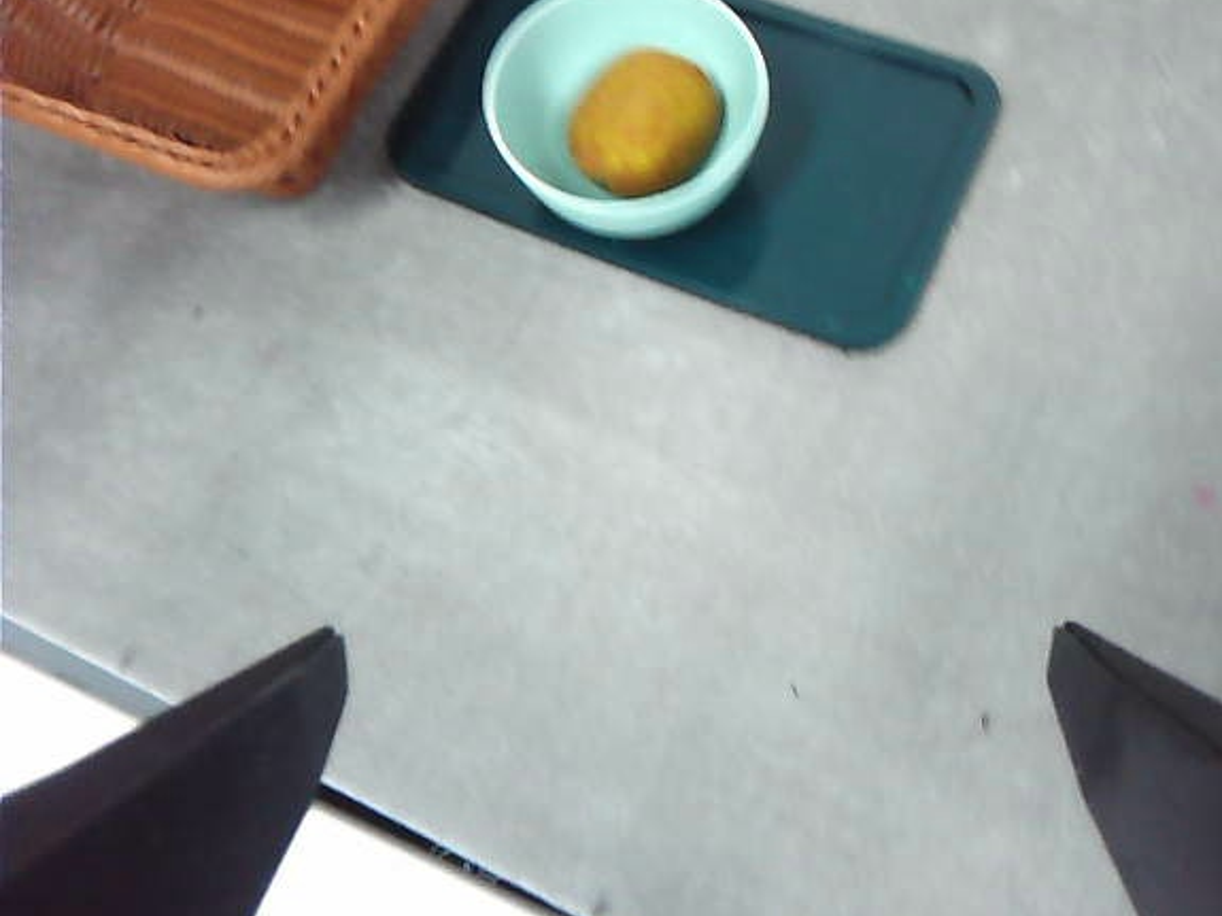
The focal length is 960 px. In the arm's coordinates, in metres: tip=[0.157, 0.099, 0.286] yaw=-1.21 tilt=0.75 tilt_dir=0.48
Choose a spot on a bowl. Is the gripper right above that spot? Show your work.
Bowl: at (532, 98)
Spot straight below the gripper: (765, 757)
Gap right in the image ≈ -0.098 m
Gap up in the image ≈ 0.274 m
Image right, in the arm's axes = (cos(yaw), sin(yaw)) = (cos(-1.21), sin(-1.21)) = (0.353, -0.936)
Image up, in the arm's axes = (-sin(yaw), cos(yaw)) = (0.936, 0.353)
Move = gap right × image right + gap up × image up = -0.098 × (0.353, -0.936) + 0.274 × (0.936, 0.353) = (0.222, 0.188) m
Target = tip + move = (0.157, 0.099) + (0.222, 0.188) = (0.379, 0.287) m
Length of the move = √(0.222² + 0.188²) = 0.291 m
Lined up (within 0.02 m)? 0.291 ≥ 0.02, so no
